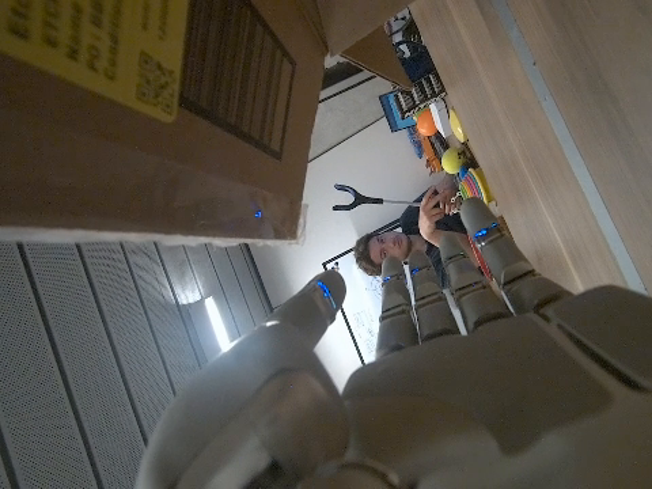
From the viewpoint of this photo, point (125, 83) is 0.083 m away.
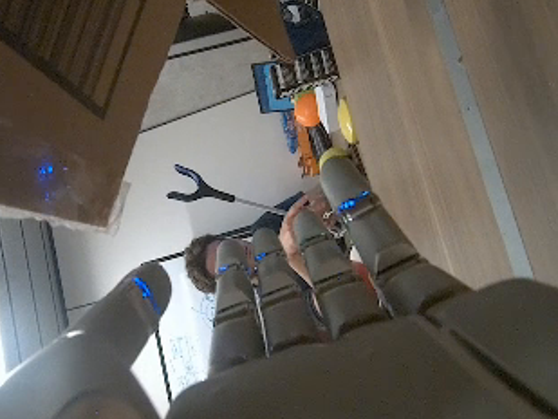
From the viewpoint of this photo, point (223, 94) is 2.317 m away.
